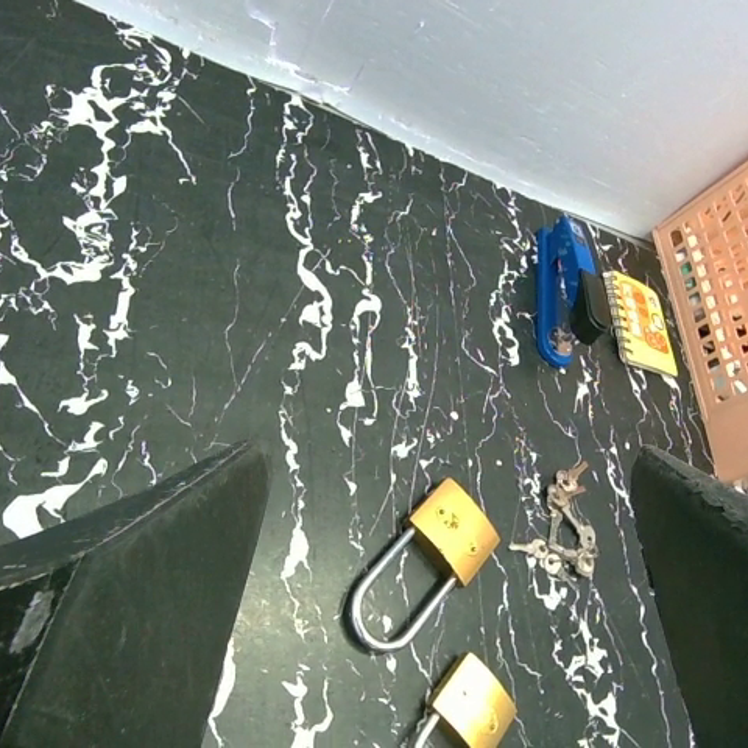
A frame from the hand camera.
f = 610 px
From the camera's viewpoint, should the brass padlock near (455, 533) be moved right or left to close the sideways gap to the blue stapler?
right
Seen from the wrist camera, if the blue stapler were carried over to a box held by the gripper, which way would the blue stapler move, right or left?
left
Ranked by vertical place in the image, with rank 1 nearest the top edge, which of the brass padlock or the blue stapler has the lower-numbered rank?
the blue stapler
